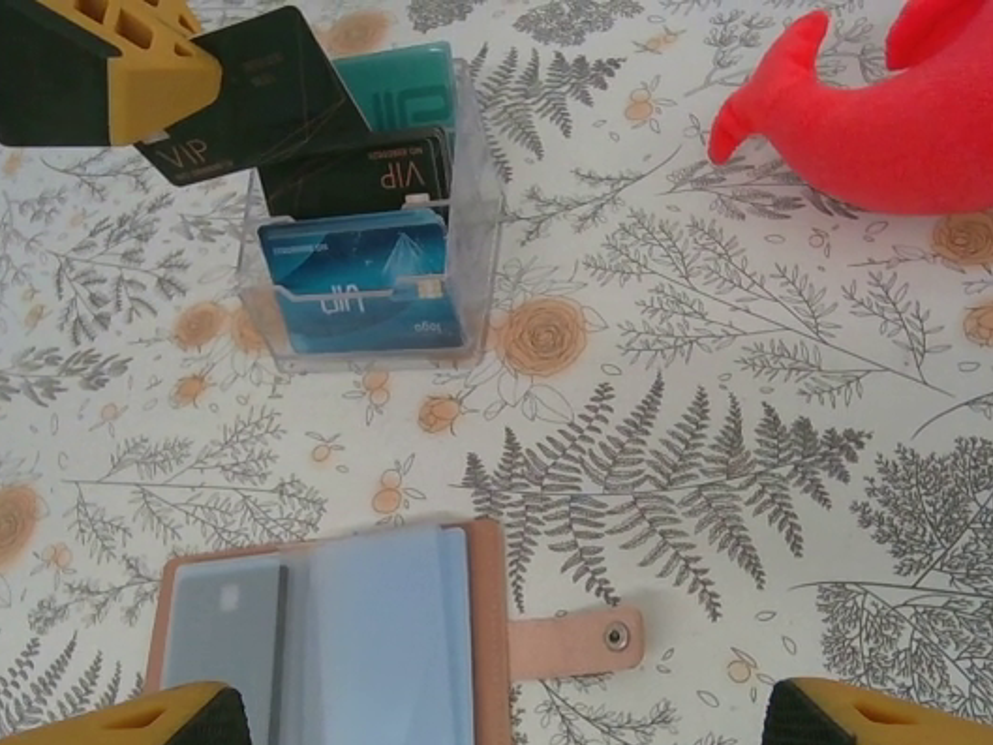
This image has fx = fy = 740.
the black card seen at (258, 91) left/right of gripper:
left
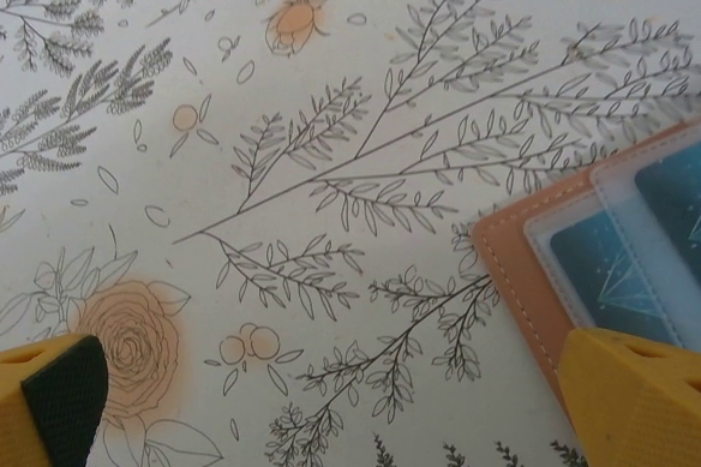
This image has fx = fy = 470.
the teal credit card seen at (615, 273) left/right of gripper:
right
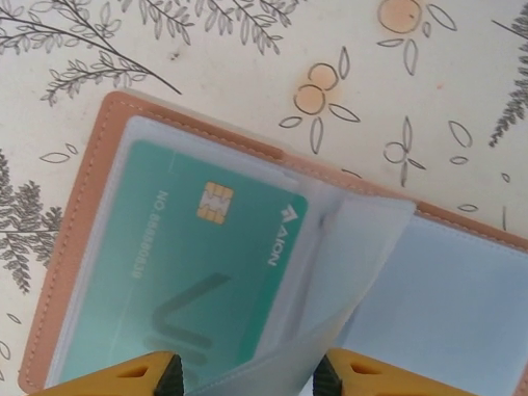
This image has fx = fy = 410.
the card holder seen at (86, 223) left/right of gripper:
left
